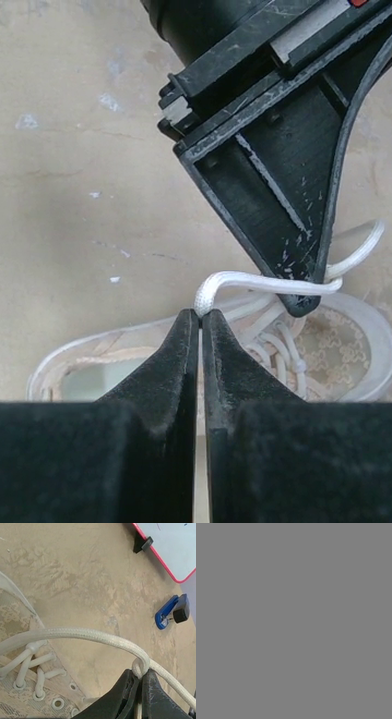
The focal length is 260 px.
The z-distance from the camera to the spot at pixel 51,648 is 0.233 m.
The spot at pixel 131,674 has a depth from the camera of 0.127 m.
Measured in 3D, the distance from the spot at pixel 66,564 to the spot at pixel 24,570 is 0.069 m.
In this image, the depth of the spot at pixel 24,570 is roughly 0.302 m.
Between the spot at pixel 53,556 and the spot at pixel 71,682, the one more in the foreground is the spot at pixel 71,682.
